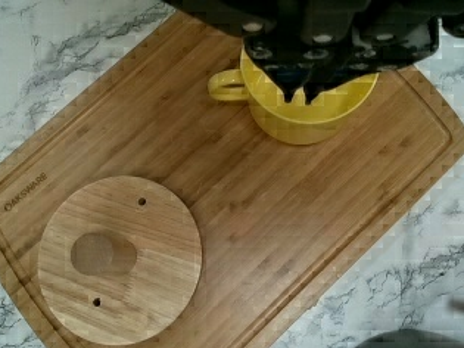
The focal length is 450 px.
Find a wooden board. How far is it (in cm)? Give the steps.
Location: (293, 205)
Edge pixels: (112, 69), (315, 302)
Span in the image = sqrt((315 - 112)^2 + (302 - 69)^2) = 309 px
Actual span ≈ 29.4 cm
Distance = focal length * actual span / span in the image = 450 * 29.4 / 309 = 42.8 cm
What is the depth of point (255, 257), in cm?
40.1
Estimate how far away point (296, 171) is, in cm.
41.6
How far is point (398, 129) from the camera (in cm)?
42.0
